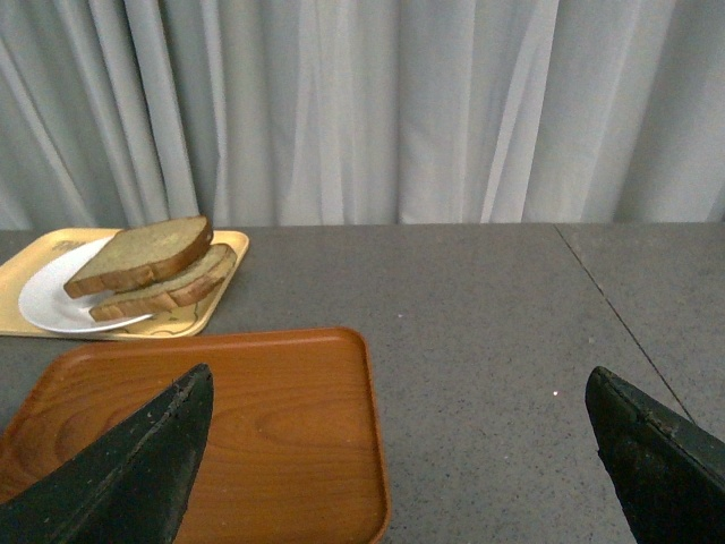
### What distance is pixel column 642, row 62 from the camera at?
0.571 m

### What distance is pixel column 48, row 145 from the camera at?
0.622 m

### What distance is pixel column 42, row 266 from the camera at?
0.604 m

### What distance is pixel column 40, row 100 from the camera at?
0.595 m

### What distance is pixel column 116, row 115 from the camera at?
0.596 m

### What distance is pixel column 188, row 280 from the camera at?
0.453 m

